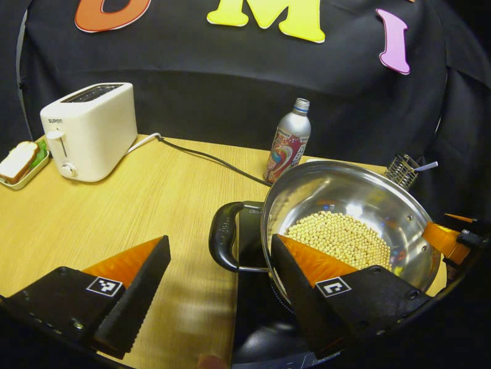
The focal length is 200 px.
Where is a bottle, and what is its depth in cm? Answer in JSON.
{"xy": [289, 145], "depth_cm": 31.8}
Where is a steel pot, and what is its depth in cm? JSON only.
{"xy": [357, 191], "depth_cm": 23.4}
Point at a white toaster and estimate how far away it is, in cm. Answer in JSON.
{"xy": [91, 129], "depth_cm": 26.2}
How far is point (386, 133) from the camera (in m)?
0.534
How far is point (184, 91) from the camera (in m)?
0.524
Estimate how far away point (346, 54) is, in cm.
45.0
